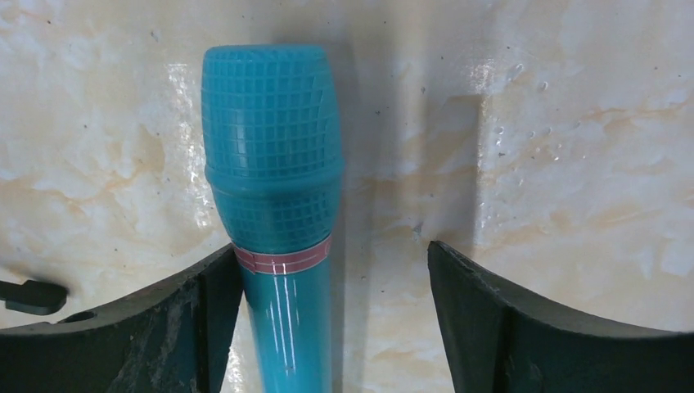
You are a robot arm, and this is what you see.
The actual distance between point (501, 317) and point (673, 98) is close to 10.5 cm.
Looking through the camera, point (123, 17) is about 12.9 cm away.
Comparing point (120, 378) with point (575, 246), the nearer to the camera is point (120, 378).
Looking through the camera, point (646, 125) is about 12.3 cm away.
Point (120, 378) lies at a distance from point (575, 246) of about 15.6 cm.
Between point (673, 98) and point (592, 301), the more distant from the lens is point (592, 301).
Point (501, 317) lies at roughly 7.7 cm from the camera.
